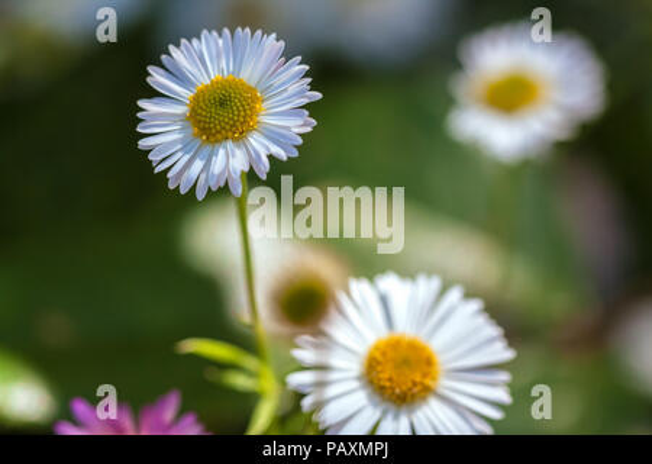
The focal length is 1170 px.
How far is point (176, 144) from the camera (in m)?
0.12
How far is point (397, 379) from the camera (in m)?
0.13
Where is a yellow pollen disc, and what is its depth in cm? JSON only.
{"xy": [223, 109], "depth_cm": 11.5}
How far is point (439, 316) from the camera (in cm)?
13.3
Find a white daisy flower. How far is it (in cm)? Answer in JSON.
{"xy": [403, 363], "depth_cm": 12.9}
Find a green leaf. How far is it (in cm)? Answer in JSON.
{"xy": [219, 353], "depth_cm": 13.6}
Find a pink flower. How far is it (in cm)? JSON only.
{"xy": [126, 421], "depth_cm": 12.7}
